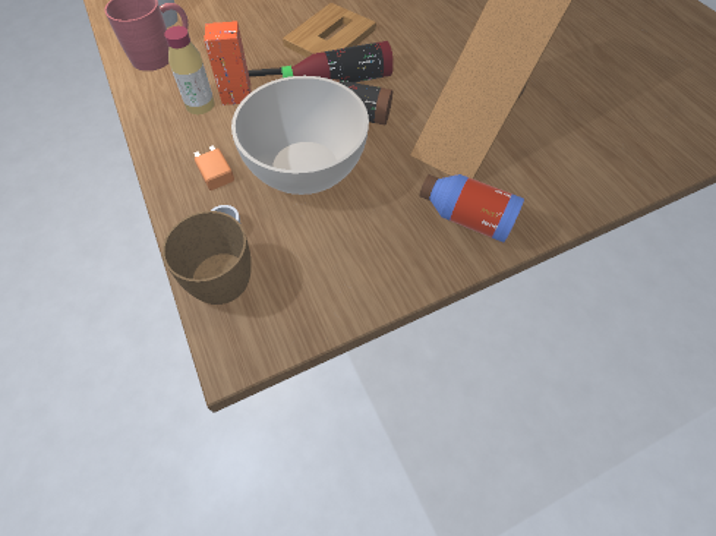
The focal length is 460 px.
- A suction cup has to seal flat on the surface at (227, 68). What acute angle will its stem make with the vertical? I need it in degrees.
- 90 deg
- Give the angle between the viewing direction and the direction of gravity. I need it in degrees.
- 29 deg
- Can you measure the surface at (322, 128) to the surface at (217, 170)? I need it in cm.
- 16 cm
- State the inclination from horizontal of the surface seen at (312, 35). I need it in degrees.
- 1 deg
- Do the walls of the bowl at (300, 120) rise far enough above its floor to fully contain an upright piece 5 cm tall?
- Yes
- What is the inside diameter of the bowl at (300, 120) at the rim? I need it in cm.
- 16 cm
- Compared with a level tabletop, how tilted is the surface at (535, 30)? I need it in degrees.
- 44 deg
